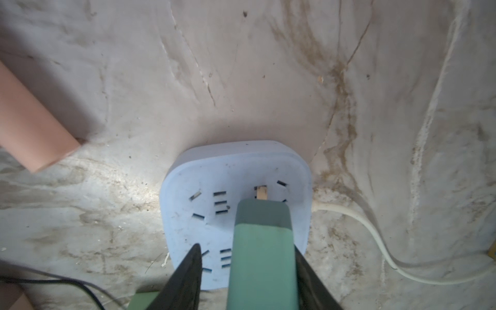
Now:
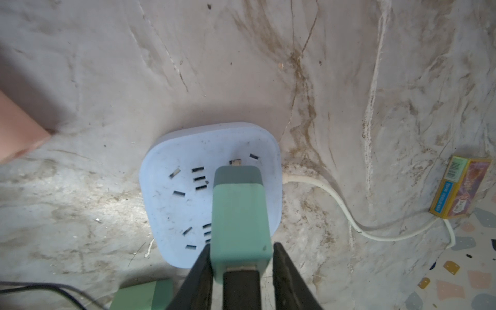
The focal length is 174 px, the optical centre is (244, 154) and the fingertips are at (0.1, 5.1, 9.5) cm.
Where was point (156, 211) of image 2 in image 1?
[174, 232]
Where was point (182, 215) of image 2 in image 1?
[200, 238]
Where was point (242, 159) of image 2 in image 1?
[269, 186]
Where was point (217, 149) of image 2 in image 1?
[242, 173]
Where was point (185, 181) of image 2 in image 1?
[205, 204]
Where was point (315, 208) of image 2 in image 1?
[344, 237]
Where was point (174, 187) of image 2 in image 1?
[193, 209]
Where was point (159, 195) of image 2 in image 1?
[177, 216]
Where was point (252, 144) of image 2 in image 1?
[281, 170]
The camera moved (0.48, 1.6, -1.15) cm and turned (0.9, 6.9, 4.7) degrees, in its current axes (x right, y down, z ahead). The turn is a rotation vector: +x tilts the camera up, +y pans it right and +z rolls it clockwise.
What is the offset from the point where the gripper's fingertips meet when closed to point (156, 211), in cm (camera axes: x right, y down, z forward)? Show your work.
In image 1: (174, 232)
Lens distortion: small
Corrected for the turn = (174, 232) rotated by (-0.9, -6.9, -4.7) degrees = (155, 247)
Parallax in y = 247 − 211 = 36 px
Pixels from centre = 247 − 154 = 93 px
Depth = (focal length × move down − pixels from centre × move ahead) / parallax = (174 × 1.6 − 93 × (-1.15)) / 36 = (278.4 − (-106.95)) / 36 = 385.35 / 36 = 10.7 cm
Right of the camera ≈ -5.4 cm
Down from the camera ≈ 3.3 cm
From the fingertips = (right, down, depth) − fingertips = (-5.4, 3.3, 10.7) − (0.1, 5.1, 9.5) = (-5.5, -1.8, 1.2) cm
Is that point where the fingertips would close? no
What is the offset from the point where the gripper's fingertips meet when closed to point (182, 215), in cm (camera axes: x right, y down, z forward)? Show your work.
In image 1: (200, 238)
Lens distortion: small
Corrected for the turn = (200, 238) rotated by (-0.9, -6.9, -4.7) degrees = (184, 249)
Parallax in y = 249 − 215 = 34 px
Pixels from centre = 249 − 154 = 95 px
Depth = (focal length × move down − pixels from centre × move ahead) / parallax = (174 × 1.6 − 95 × (-1.15)) / 34 = (278.4 − (-109.25)) / 34 = 387.65 / 34 = 11.4 cm
Right of the camera ≈ -4.1 cm
Down from the camera ≈ 3.7 cm
From the fingertips = (right, down, depth) − fingertips = (-4.1, 3.7, 11.4) − (0.1, 5.1, 9.5) = (-4.2, -1.4, 1.9) cm
Is that point where the fingertips would close? no
